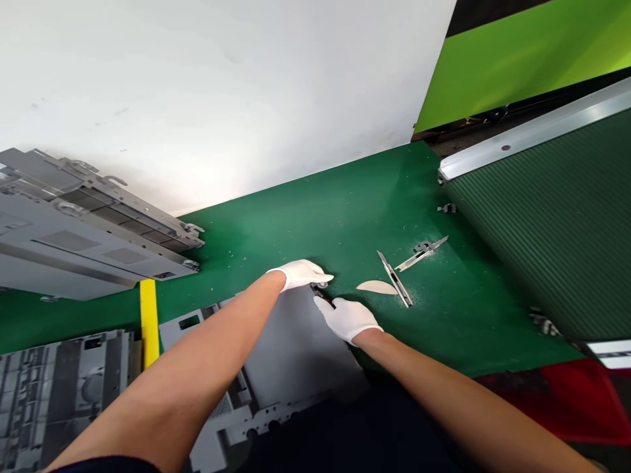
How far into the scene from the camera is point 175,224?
580mm

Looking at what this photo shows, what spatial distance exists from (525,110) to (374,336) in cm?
159.1

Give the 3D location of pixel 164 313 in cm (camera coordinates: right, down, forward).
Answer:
(-42.2, 28.6, 59.7)

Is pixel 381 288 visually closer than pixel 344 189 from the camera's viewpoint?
Yes

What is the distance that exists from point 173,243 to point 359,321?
1.858 ft

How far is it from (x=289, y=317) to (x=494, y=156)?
1.961 feet

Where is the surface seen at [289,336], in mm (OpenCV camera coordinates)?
(-55, 287, 450)

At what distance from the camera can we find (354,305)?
16.34 inches

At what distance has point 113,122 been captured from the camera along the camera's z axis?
0.359 m

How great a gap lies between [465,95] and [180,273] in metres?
1.047

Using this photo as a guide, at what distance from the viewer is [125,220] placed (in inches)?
20.10

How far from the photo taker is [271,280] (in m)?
0.364

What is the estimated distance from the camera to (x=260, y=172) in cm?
58.7

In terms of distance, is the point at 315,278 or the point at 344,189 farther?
the point at 344,189

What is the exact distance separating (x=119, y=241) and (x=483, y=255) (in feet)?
2.593

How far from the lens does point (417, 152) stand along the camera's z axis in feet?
1.926

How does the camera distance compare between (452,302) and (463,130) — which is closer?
(452,302)

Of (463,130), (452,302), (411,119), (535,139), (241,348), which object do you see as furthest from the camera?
(463,130)

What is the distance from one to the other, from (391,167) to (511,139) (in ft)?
0.871

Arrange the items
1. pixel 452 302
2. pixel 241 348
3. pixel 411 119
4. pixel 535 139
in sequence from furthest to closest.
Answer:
pixel 411 119 → pixel 452 302 → pixel 535 139 → pixel 241 348

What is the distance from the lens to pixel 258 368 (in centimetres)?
45.0

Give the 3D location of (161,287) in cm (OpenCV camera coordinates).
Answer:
(-44.9, 19.9, 62.3)

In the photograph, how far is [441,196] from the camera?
53.1 cm
